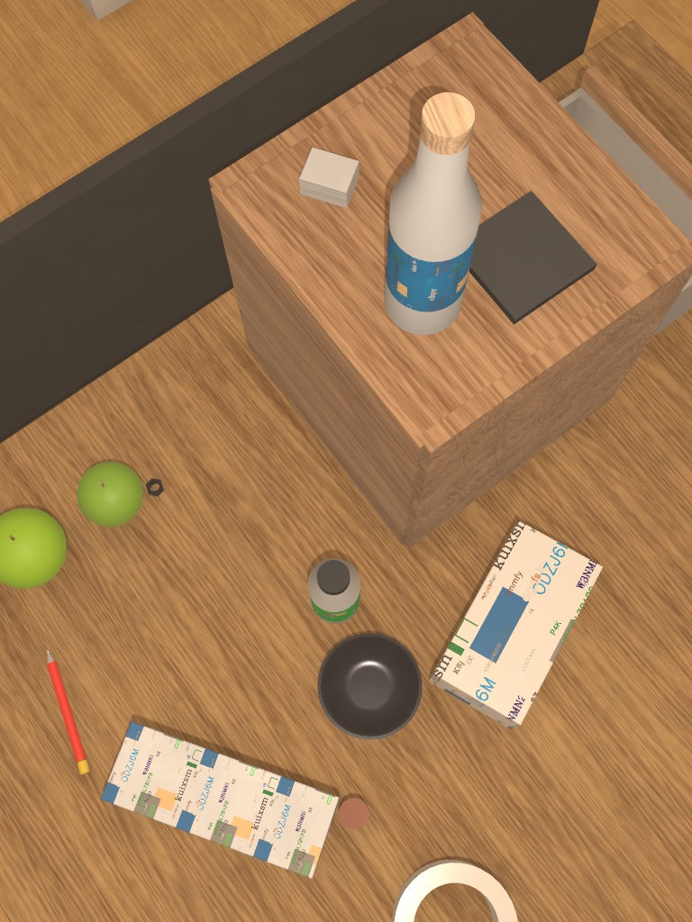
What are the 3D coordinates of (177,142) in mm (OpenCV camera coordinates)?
(-162, -305, 997)

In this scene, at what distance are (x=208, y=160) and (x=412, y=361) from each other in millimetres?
395

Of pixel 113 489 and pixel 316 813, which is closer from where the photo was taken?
pixel 316 813

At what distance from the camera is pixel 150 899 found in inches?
38.22

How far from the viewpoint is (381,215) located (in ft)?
2.731

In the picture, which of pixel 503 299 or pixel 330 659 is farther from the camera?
pixel 330 659

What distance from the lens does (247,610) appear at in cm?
105.2

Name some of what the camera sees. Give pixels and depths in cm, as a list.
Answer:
- box [221, 799]: 93.2 cm
- block [329, 177]: 81.6 cm

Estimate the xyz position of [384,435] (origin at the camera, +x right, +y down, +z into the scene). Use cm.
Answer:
(3.1, -2.1, 84.6)

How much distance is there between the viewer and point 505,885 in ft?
3.189

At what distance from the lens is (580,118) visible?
3.661 feet

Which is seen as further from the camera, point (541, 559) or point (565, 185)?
point (541, 559)

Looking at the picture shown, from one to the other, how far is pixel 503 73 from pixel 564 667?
0.560 m

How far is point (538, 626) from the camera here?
98.0 cm

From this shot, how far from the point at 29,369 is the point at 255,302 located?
13.13 inches

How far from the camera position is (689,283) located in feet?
3.361

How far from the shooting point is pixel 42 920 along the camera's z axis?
96.6cm

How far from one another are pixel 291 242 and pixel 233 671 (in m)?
0.440
